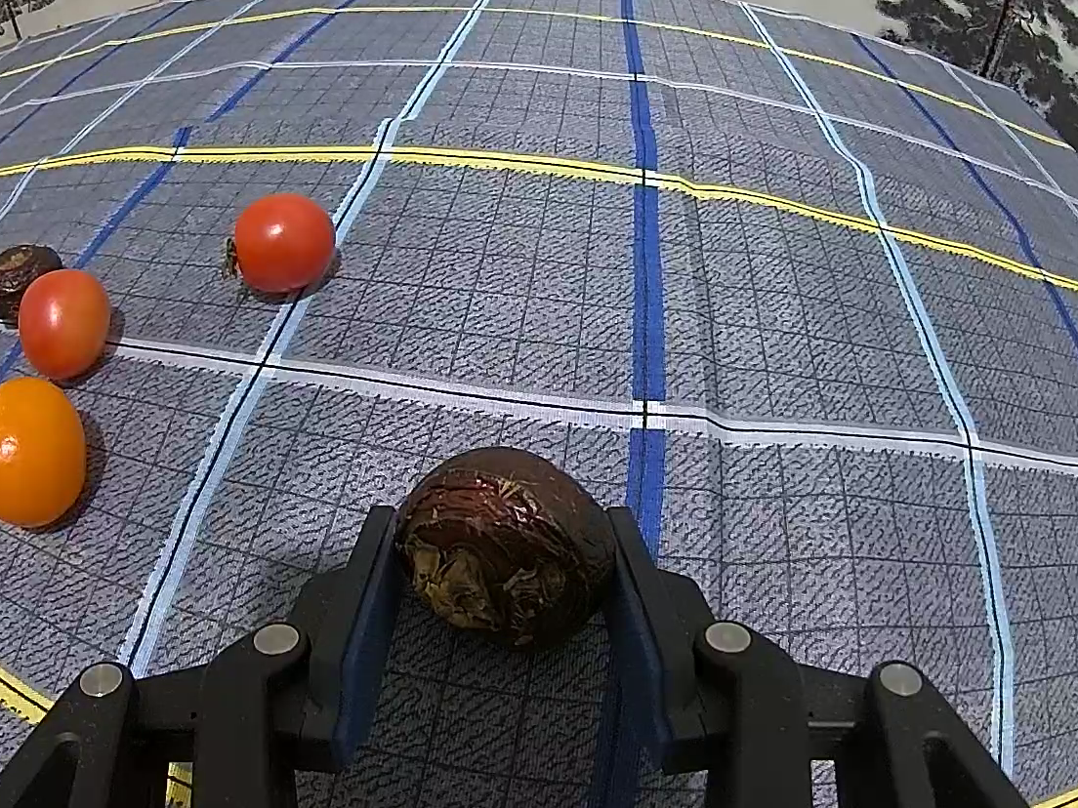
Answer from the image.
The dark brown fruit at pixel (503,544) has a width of 0.037 m.
